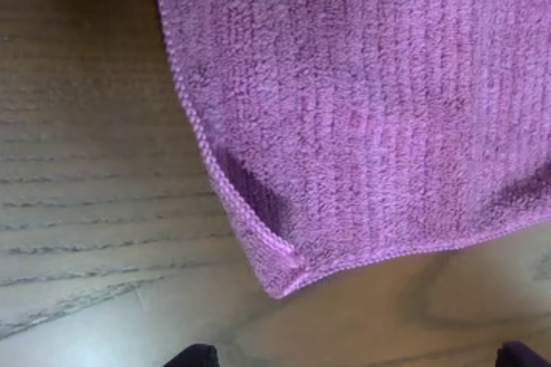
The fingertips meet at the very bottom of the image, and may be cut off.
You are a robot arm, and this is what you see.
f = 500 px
How far is the cloth @ <437, 79> from where the fingertips are? (Unit: cm) Answer: 15 centimeters
